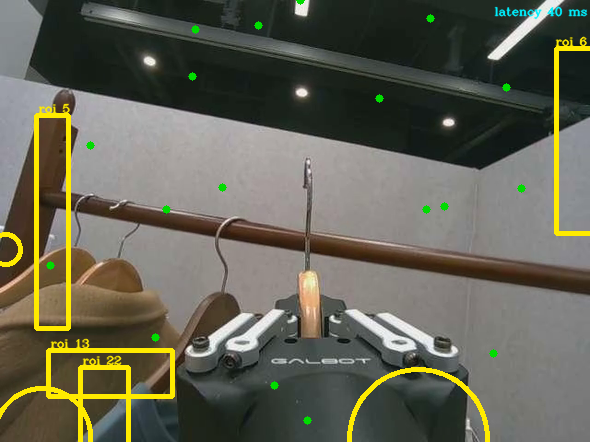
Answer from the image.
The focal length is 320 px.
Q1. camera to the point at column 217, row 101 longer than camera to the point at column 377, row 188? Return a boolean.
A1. true

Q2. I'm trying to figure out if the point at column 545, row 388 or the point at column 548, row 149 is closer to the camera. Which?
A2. point at column 545, row 388

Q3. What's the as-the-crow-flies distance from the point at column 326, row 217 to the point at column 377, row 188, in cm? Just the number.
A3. 20.8

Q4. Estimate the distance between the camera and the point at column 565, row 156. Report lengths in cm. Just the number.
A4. 109.0

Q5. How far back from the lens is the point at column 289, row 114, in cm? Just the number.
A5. 320.7

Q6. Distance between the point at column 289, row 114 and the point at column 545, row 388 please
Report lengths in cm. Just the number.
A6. 279.3

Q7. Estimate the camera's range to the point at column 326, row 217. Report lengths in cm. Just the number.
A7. 96.4

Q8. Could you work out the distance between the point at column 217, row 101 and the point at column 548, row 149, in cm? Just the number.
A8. 289.9

